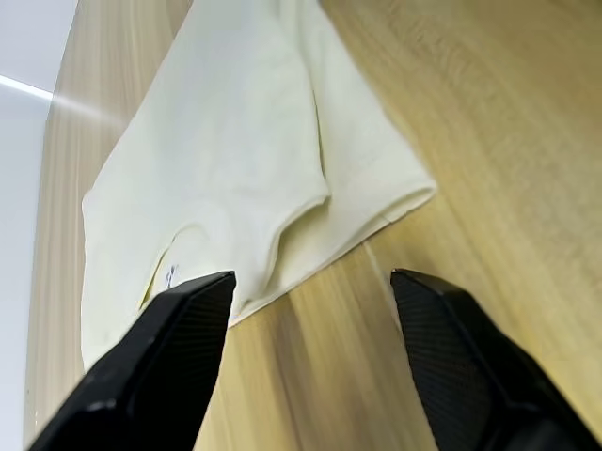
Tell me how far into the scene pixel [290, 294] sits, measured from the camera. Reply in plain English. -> Pixel [290, 294] sits 134 millimetres from the camera.
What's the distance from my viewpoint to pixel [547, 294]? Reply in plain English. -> Pixel [547, 294] appears at a camera distance of 81 millimetres.
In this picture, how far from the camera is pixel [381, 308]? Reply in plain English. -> Along the camera's viewing axis, pixel [381, 308] is 107 millimetres out.
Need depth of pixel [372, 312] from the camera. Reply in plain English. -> The camera sees pixel [372, 312] at a depth of 109 millimetres.
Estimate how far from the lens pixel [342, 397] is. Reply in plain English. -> In camera coordinates, pixel [342, 397] has a depth of 112 millimetres.
